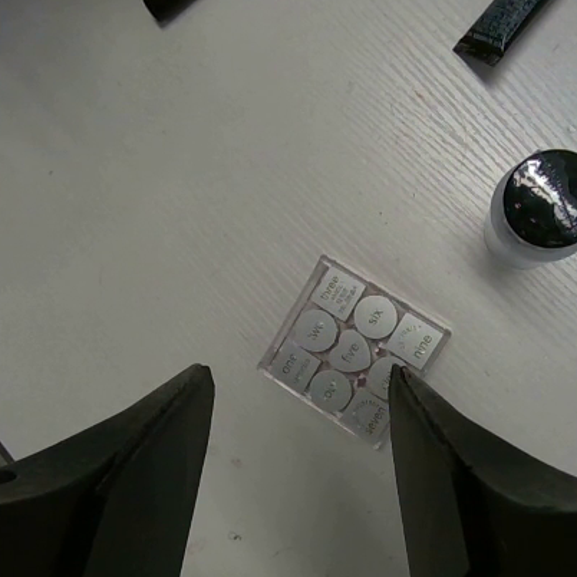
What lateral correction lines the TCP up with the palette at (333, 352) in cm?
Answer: The off-center distance of the palette at (333, 352) from the gripper centerline is 1.1 cm right.
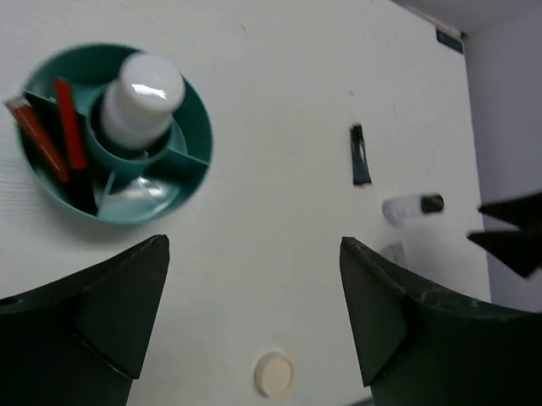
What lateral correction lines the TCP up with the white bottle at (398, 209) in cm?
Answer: The off-center distance of the white bottle at (398, 209) from the gripper centerline is 21.9 cm right.
